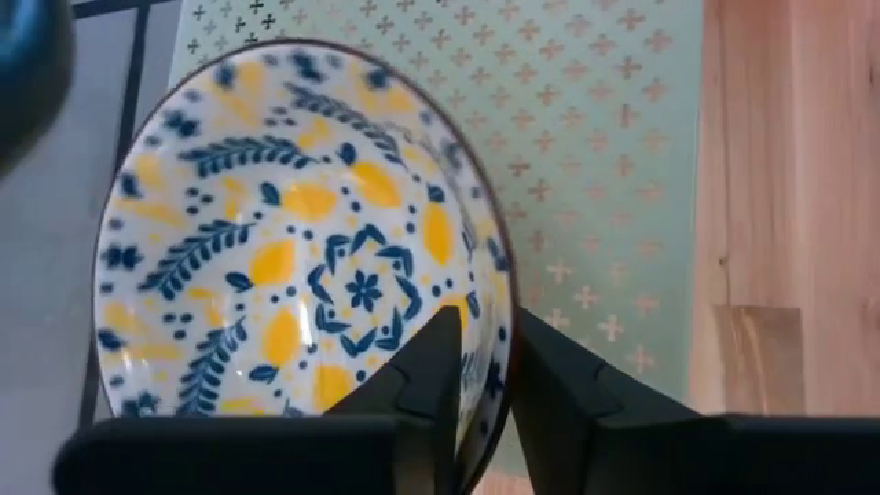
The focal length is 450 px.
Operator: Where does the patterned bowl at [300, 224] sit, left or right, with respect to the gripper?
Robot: left
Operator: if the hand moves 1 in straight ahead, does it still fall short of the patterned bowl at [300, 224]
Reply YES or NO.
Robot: YES
